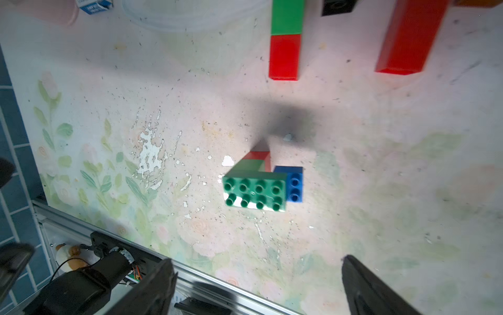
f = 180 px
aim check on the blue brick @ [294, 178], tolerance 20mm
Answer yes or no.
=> No.
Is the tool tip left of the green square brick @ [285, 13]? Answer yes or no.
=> Yes.
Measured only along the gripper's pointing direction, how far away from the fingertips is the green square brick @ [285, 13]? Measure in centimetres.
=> About 15.8cm.
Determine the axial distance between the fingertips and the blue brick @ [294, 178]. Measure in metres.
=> About 0.090m.
